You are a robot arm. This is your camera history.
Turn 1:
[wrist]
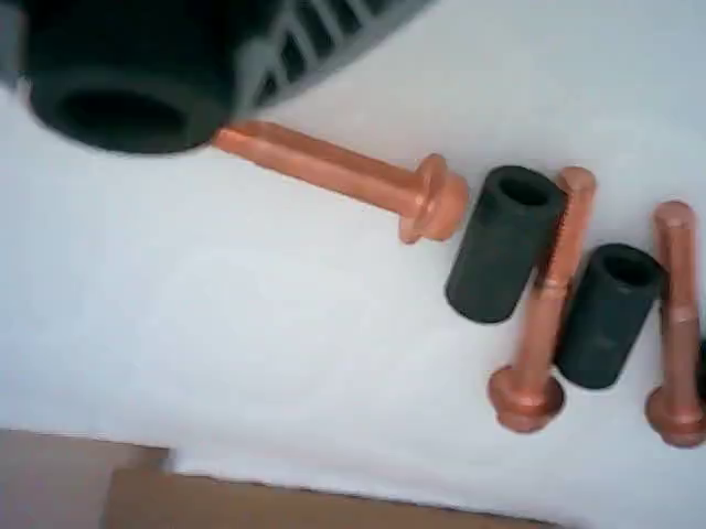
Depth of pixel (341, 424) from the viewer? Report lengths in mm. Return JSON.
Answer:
{"answer_mm": 199}
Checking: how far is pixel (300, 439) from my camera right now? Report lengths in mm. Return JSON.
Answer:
{"answer_mm": 194}
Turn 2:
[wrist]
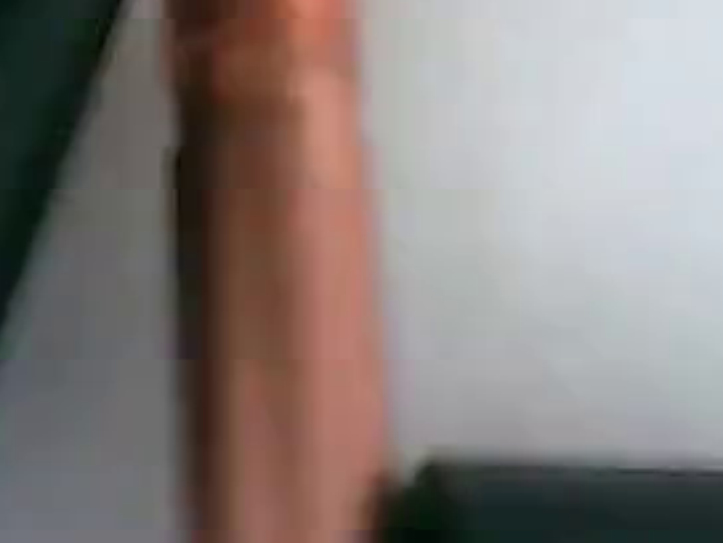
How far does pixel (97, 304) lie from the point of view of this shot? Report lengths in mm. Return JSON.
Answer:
{"answer_mm": 156}
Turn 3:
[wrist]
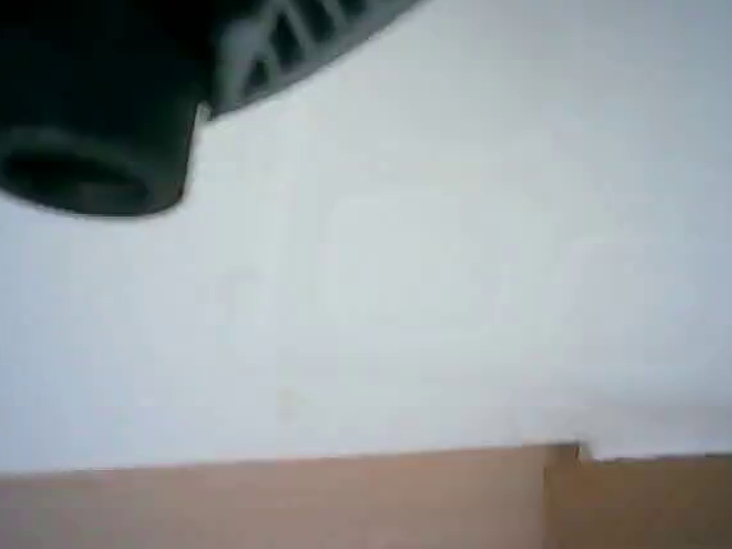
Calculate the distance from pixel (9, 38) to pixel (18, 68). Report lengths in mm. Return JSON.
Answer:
{"answer_mm": 4}
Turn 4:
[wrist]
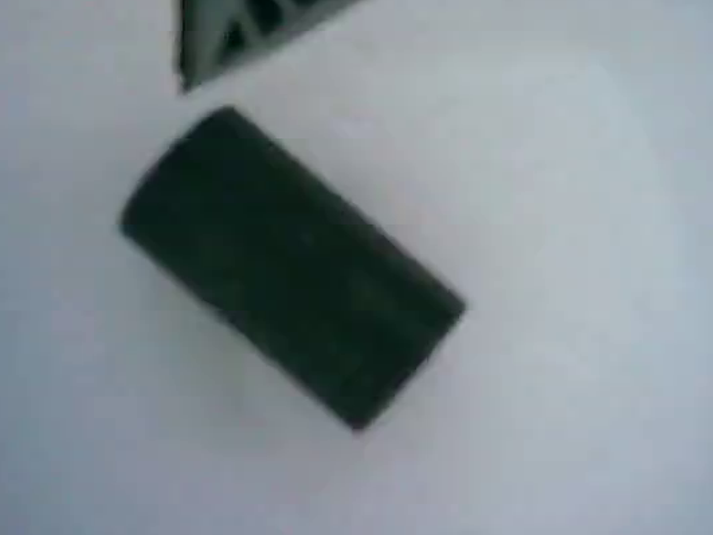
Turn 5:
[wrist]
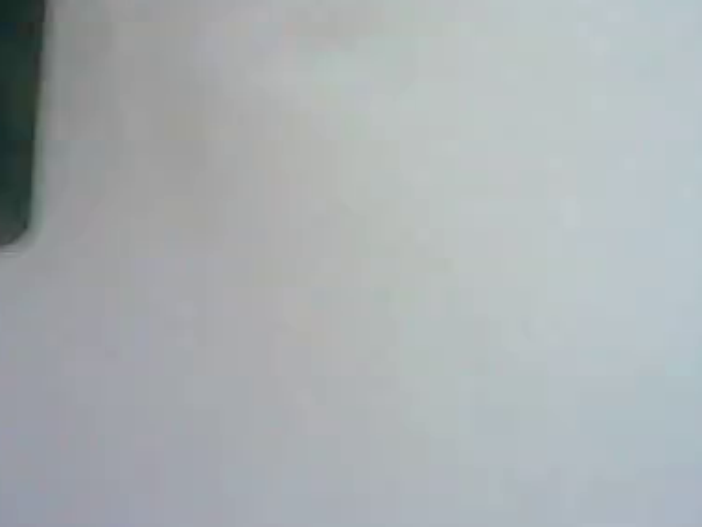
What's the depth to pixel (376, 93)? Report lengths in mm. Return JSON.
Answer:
{"answer_mm": 144}
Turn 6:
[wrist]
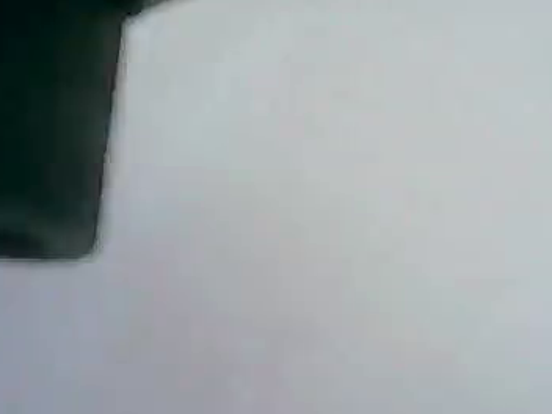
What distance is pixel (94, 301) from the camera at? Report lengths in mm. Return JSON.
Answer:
{"answer_mm": 181}
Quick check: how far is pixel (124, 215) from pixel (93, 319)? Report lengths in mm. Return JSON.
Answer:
{"answer_mm": 32}
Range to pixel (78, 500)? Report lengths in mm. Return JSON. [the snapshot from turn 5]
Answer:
{"answer_mm": 146}
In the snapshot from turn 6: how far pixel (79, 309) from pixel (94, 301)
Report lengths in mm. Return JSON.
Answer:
{"answer_mm": 5}
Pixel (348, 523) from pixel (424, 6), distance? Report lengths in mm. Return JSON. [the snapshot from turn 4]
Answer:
{"answer_mm": 144}
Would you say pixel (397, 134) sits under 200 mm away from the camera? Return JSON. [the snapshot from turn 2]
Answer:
{"answer": true}
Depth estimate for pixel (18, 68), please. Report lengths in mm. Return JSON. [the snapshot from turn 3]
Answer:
{"answer_mm": 62}
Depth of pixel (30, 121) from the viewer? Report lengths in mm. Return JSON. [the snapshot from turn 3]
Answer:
{"answer_mm": 61}
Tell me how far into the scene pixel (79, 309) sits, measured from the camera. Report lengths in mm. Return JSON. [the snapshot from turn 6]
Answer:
{"answer_mm": 182}
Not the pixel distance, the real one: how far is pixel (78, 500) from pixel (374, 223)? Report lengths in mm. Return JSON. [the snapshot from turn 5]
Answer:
{"answer_mm": 71}
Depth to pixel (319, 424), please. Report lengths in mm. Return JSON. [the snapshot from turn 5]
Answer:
{"answer_mm": 153}
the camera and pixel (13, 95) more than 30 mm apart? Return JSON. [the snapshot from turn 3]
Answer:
{"answer": true}
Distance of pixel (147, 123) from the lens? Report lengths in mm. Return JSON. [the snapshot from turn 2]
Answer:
{"answer_mm": 148}
